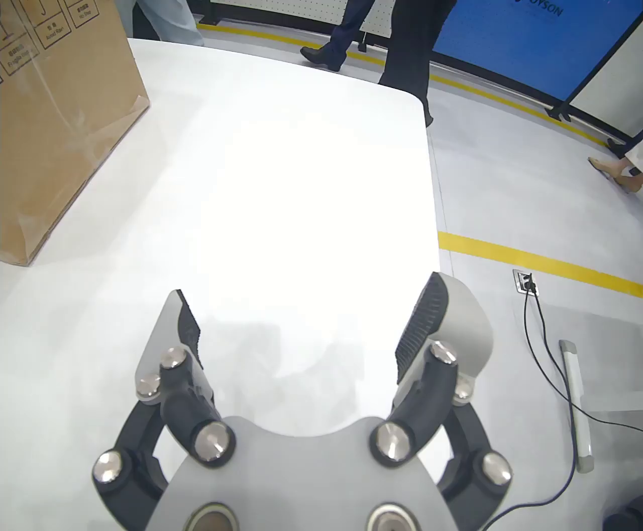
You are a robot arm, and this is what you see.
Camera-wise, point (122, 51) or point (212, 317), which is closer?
Point (212, 317)

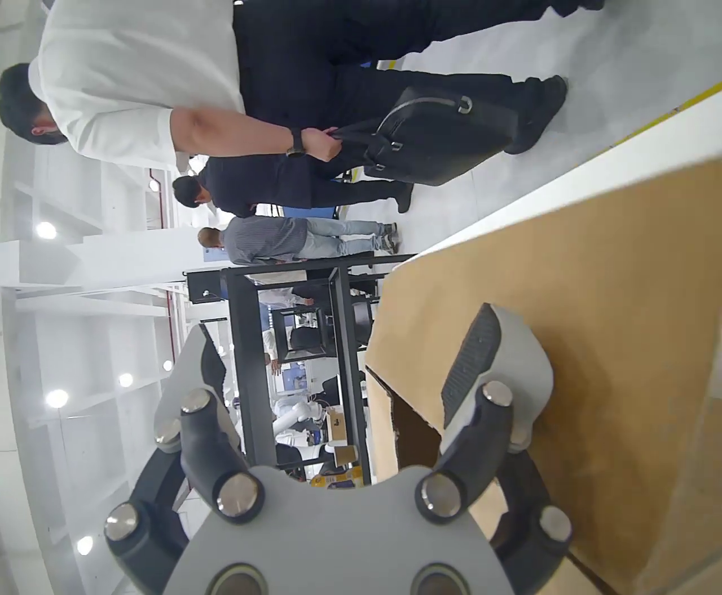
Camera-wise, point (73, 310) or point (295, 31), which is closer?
Point (295, 31)

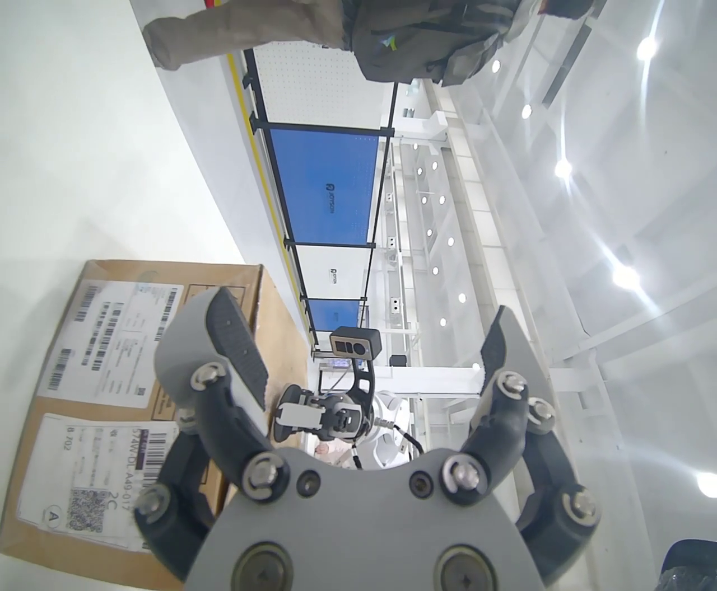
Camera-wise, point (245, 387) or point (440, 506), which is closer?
Point (440, 506)

